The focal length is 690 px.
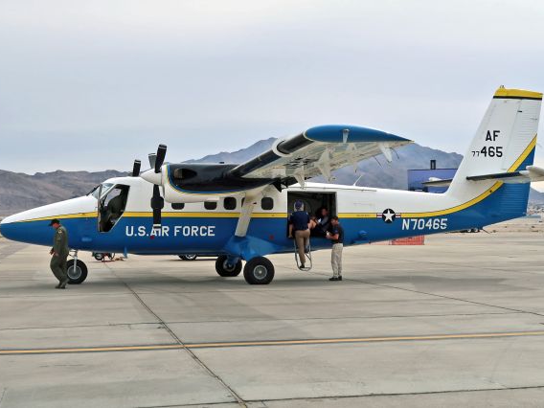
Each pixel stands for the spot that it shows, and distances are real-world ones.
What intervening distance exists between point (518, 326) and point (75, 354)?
256 inches

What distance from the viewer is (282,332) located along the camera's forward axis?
33.0ft

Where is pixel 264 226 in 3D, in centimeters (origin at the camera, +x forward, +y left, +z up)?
(1867, 19, -61)

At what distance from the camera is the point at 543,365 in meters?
7.76

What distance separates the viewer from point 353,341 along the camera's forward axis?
30.6 feet

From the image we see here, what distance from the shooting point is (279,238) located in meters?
18.8

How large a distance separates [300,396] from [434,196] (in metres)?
14.3

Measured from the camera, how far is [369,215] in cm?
1950

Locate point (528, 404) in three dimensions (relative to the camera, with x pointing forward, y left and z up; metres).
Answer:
(6.22, -2.30, -1.80)

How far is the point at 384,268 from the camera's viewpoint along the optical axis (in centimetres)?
2321

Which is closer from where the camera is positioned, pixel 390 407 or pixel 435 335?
pixel 390 407

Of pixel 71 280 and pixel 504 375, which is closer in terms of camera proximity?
pixel 504 375

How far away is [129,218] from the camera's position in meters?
17.9

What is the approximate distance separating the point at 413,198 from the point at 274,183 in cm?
417

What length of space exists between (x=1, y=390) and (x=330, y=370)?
3.38m

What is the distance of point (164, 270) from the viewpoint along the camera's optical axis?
23.0m

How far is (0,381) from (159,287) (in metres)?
9.78

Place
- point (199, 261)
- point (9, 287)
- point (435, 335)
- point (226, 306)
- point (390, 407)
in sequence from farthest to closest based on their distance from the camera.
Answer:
point (199, 261) > point (9, 287) > point (226, 306) > point (435, 335) > point (390, 407)

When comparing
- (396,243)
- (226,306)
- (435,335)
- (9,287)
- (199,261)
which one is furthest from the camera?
(396,243)

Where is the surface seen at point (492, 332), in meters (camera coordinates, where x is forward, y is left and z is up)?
(9.96, -3.18, -1.85)

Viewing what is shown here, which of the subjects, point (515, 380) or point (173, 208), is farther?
point (173, 208)

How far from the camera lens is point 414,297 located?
47.6ft

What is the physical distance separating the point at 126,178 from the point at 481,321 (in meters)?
10.5
